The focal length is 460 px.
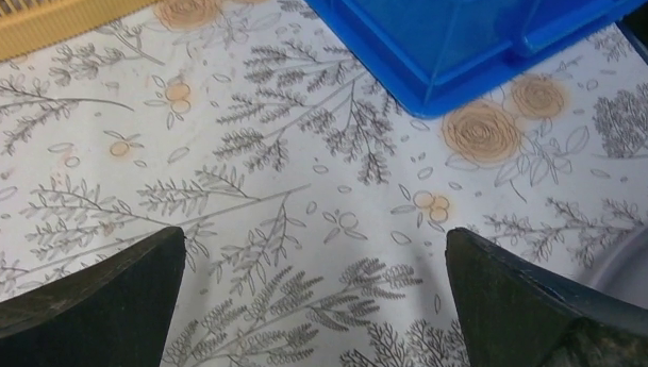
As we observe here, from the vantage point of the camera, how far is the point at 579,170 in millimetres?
226

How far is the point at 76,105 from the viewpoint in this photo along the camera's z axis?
0.769 feet

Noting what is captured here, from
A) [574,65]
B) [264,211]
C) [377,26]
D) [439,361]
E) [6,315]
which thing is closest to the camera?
[6,315]

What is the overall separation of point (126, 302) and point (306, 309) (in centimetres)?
9.5

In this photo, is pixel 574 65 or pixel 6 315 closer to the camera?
pixel 6 315

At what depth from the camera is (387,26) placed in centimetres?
22.8

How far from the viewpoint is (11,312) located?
0.08 meters

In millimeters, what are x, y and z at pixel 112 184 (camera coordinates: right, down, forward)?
(-99, 0, 213)

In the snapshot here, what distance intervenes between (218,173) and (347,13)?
112mm

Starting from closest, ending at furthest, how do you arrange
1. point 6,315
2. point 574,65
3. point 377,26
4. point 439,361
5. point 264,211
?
point 6,315, point 439,361, point 264,211, point 377,26, point 574,65

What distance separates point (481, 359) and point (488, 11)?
5.77 inches

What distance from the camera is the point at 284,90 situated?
0.800ft

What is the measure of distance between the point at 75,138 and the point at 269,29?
121 millimetres

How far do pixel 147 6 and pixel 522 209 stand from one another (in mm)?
237

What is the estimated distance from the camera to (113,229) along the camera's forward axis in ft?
0.66

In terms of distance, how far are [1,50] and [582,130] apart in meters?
0.31

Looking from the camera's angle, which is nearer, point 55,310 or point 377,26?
point 55,310

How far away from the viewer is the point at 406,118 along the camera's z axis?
0.779ft

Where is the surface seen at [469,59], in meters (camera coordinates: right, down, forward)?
(0.071, -0.061, 0.225)

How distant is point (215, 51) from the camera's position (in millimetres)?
256

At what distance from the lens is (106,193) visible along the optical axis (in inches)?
8.29

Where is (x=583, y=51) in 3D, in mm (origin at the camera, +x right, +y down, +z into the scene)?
(149, -76, 264)

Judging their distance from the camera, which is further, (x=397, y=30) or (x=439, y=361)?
(x=397, y=30)
